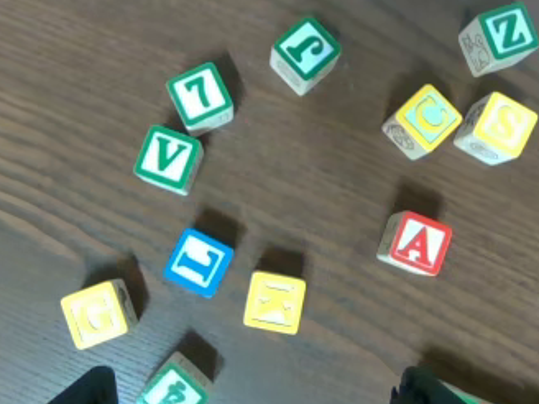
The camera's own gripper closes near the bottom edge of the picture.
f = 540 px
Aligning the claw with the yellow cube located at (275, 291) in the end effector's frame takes 13 millimeters to the right and 99 millimeters down.
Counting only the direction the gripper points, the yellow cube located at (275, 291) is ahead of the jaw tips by 175 millimeters.
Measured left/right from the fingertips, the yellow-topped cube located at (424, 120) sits 99 millimeters to the right.
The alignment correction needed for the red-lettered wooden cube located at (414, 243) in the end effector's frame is 92 millimeters to the right and 77 millimeters down.
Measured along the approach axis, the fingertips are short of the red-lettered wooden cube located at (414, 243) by 190 millimeters.
